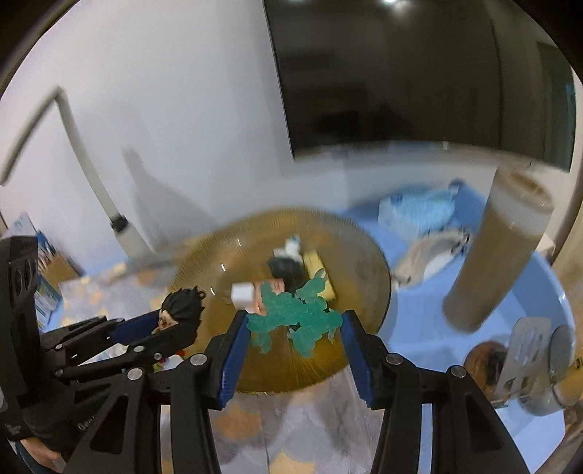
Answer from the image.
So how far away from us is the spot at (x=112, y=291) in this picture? Around 36.1 centimeters.
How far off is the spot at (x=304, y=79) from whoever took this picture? Around 19.1 centimeters.
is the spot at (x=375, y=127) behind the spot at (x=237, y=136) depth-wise No.
